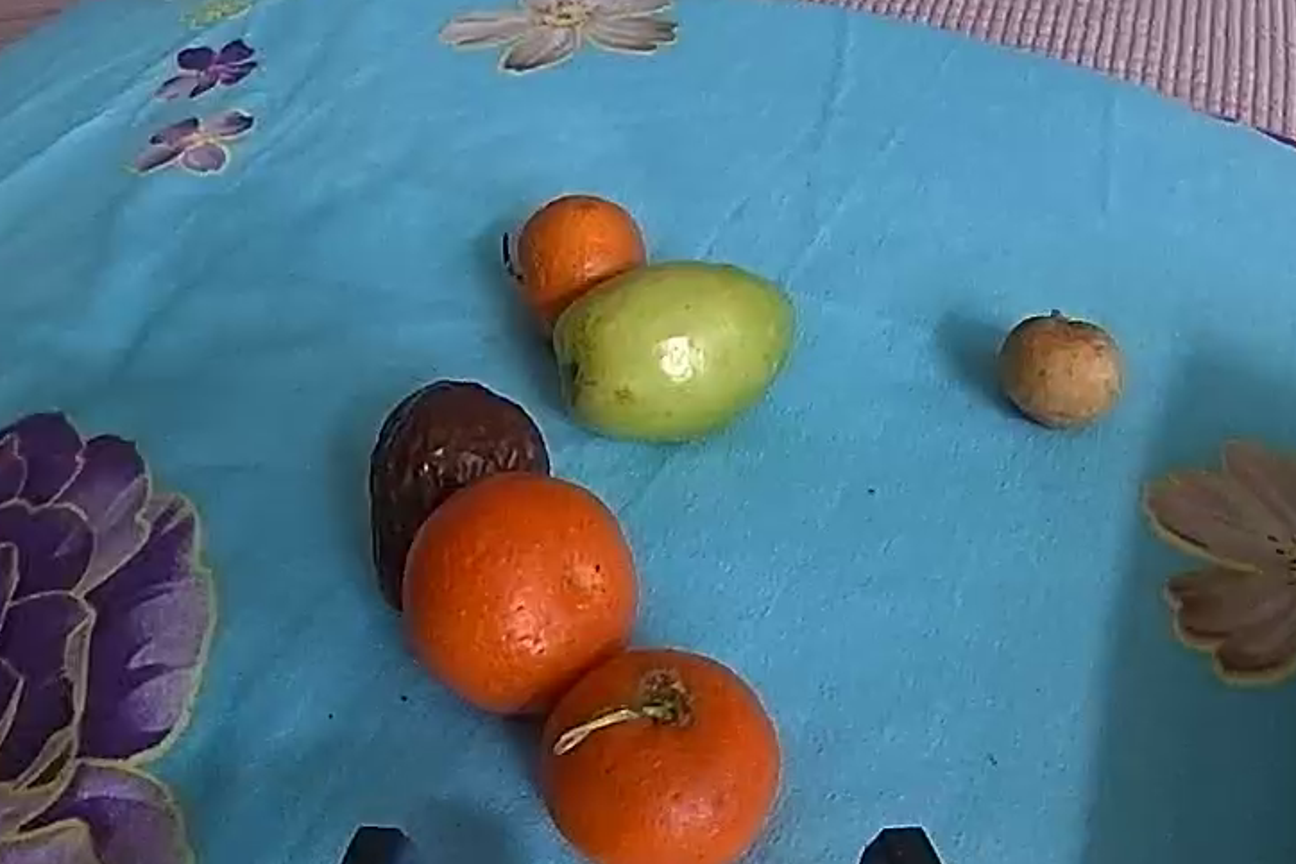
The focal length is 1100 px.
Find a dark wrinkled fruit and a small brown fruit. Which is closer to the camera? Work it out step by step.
Dark wrinkled fruit: pixel (450, 464), depth ≈ 19.0 cm
Small brown fruit: pixel (1062, 369), depth ≈ 21.0 cm
Comparison: 19.0 < 21.0
Closer: dark wrinkled fruit
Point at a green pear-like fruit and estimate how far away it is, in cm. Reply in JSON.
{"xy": [673, 351], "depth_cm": 21.0}
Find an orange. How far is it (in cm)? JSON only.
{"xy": [659, 768], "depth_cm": 15.0}
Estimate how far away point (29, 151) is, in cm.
33.4
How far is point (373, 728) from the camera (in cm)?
18.2
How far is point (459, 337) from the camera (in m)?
0.251
